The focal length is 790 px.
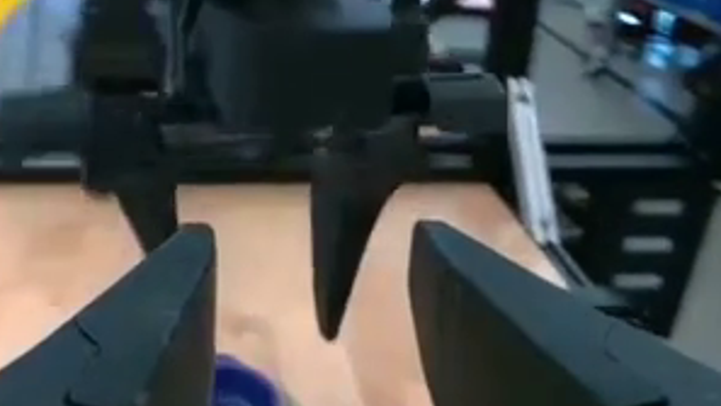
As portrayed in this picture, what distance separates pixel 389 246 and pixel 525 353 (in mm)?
605

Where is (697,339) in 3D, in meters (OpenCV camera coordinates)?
(0.922, 0.370, 2.383)

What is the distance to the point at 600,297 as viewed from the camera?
63.8 cm

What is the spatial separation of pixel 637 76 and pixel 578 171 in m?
3.581

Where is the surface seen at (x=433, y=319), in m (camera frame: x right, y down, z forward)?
(0.008, 0.014, 0.097)

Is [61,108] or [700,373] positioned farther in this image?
[61,108]

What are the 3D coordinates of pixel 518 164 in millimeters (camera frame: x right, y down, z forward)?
(143, -38, 761)

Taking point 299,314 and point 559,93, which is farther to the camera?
point 559,93

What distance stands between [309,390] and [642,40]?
4.144 m

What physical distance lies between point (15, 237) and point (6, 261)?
0.132ft

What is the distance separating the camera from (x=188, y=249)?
0.096 meters

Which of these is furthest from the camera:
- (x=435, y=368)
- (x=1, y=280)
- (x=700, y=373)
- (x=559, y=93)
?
(x=559, y=93)

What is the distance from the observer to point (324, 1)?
9.05 inches

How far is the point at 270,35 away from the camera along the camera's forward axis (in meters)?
0.208

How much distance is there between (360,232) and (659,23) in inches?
166.04

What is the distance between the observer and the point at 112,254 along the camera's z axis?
0.624 metres

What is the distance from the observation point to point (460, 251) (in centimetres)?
9.7

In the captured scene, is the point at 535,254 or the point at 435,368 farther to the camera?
the point at 535,254

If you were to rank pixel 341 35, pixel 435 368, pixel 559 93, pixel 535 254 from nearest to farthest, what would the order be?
1. pixel 435 368
2. pixel 341 35
3. pixel 535 254
4. pixel 559 93

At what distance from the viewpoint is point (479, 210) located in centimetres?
76.2

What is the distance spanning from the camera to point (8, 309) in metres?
0.542

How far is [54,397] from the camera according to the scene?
0.059 meters

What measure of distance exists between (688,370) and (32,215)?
67.6cm
